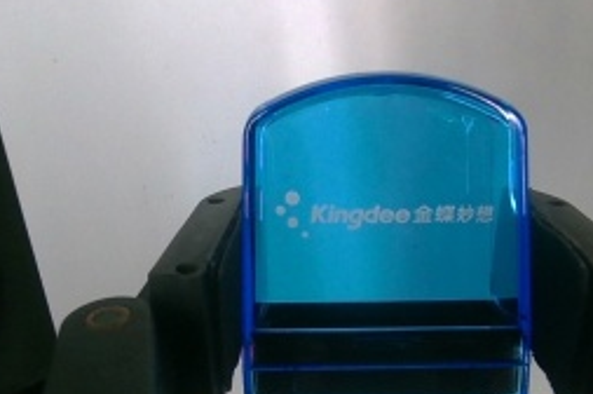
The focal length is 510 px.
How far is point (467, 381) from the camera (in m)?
0.084
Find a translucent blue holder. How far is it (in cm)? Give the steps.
Location: (385, 235)
Opposite edges: (244, 246), (528, 246)
Apparent size = 528 − 244 = 284 px
Real size ≈ 4.8 cm
Distance = focal length × real size / apparent size = 510 × 4.8 / 284 = 8.6 cm
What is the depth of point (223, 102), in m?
0.200
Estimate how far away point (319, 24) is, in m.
0.196
